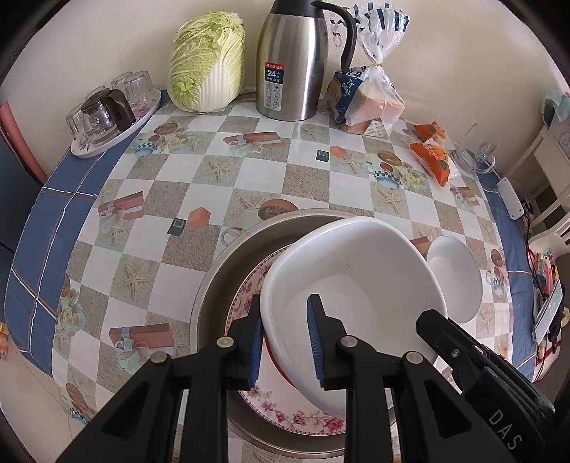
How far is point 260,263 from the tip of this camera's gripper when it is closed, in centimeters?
6.0

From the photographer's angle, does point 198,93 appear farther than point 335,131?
No

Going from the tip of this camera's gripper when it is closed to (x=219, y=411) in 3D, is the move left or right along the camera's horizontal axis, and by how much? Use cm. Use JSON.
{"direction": "left", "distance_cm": 1.8}

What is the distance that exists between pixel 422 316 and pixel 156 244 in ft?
0.946

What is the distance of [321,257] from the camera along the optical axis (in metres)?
0.138

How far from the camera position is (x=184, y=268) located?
0.239 m

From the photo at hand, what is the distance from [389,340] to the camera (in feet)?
0.448

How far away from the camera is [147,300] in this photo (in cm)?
21.7

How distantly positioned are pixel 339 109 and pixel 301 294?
344mm

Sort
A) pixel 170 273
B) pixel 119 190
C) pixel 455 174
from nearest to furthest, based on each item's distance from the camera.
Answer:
pixel 170 273, pixel 119 190, pixel 455 174

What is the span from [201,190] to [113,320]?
21.6 centimetres

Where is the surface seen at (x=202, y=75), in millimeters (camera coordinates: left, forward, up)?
(138, 265, 284)

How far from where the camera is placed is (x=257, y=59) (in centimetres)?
28.2

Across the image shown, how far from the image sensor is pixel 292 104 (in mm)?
341

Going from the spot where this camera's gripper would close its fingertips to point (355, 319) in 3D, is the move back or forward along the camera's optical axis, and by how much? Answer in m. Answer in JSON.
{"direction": "forward", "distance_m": 0.021}

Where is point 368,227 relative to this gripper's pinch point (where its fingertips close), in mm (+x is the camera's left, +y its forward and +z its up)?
(-54, 1, 46)

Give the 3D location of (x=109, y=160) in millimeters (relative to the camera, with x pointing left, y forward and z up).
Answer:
(344, 304, 167)

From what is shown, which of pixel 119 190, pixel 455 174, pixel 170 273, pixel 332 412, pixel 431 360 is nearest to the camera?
pixel 332 412

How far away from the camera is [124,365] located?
0.178 m

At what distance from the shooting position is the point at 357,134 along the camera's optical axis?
14.61 inches

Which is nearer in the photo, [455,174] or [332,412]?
[332,412]

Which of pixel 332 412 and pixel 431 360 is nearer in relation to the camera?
pixel 332 412

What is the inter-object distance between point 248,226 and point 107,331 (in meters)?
0.235

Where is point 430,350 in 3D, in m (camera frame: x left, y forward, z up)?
(-0.091, 0.102, -0.066)

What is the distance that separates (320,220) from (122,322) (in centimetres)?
26.0

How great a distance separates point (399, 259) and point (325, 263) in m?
0.052

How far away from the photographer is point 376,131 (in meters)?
0.356
